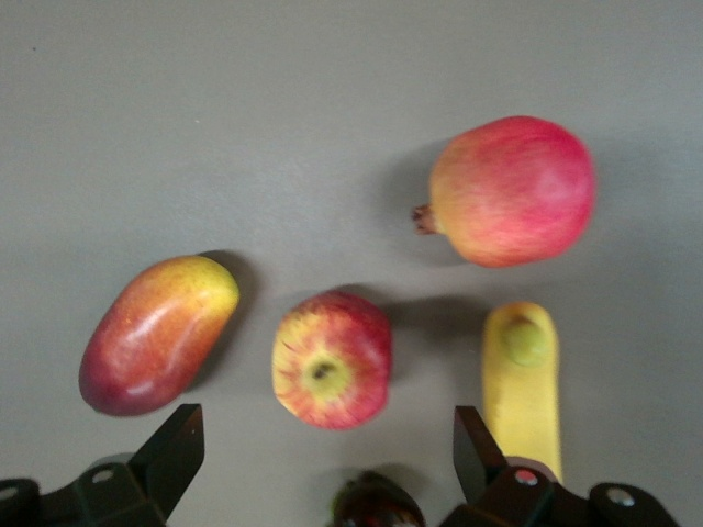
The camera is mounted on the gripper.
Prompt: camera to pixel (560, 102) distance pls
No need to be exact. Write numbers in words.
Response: twenty-four centimetres

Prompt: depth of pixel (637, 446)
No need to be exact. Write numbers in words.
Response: twenty-six centimetres

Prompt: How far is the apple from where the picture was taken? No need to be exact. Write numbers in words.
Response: twenty-two centimetres

